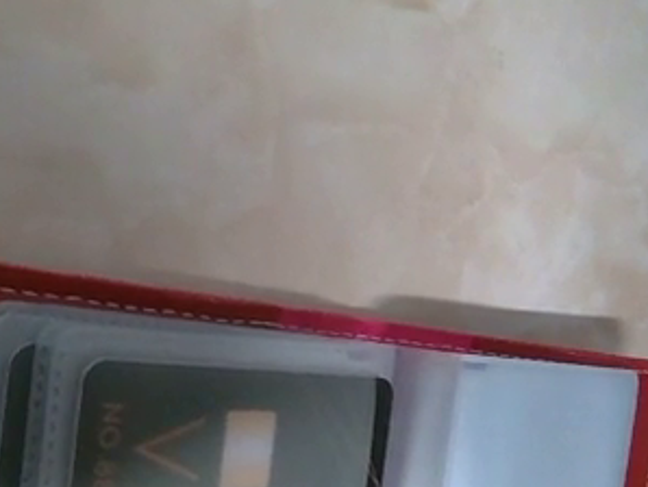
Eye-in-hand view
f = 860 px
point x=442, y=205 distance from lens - 6.1 inches
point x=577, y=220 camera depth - 7.2 inches
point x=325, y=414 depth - 4.9 inches
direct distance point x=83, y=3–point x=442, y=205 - 2.9 inches
